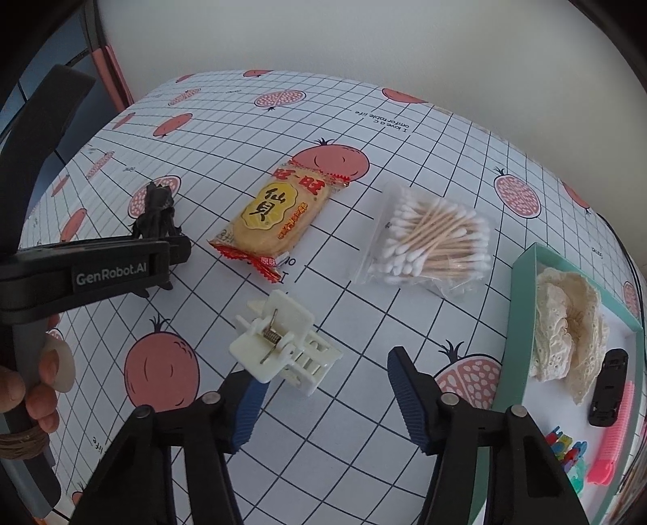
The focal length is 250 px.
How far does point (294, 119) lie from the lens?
23.8cm

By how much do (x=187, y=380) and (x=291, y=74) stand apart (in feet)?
1.517

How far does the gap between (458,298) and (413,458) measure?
10.4 cm

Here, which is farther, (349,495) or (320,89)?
(320,89)

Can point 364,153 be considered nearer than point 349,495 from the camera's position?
No

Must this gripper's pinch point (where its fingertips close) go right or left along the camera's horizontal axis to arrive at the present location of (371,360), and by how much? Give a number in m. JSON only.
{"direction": "right", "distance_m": 0.024}

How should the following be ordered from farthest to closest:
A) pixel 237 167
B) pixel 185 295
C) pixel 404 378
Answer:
pixel 237 167
pixel 185 295
pixel 404 378

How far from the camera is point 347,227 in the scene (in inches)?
6.73

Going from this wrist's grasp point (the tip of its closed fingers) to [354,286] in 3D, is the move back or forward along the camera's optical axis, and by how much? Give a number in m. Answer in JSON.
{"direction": "forward", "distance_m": 0.024}

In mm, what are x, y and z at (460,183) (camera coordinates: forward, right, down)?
(191, 122, -92)

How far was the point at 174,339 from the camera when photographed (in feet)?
0.458

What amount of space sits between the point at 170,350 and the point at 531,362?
0.227 meters

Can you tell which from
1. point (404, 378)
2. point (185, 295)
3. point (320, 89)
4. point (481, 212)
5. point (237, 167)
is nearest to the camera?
point (404, 378)

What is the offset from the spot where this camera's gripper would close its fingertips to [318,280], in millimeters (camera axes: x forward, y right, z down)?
(26, -7, -39)

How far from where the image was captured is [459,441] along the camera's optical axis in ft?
0.174

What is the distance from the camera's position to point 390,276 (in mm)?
137

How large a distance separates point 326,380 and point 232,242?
0.097 m

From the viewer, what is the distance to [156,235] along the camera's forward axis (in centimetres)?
15.1

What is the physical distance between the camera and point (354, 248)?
16.4 cm

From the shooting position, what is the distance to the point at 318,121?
0.233m

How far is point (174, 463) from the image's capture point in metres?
0.105

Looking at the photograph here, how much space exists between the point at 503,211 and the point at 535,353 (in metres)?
0.137

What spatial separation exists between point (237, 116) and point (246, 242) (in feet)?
0.766

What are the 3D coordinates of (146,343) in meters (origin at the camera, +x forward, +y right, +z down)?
(0.138, -0.127, 0.042)

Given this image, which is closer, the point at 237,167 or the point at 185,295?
the point at 185,295

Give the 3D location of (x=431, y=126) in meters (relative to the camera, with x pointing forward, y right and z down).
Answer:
(0.234, 0.123, -0.188)

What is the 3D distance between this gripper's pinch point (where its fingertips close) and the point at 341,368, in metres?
0.012
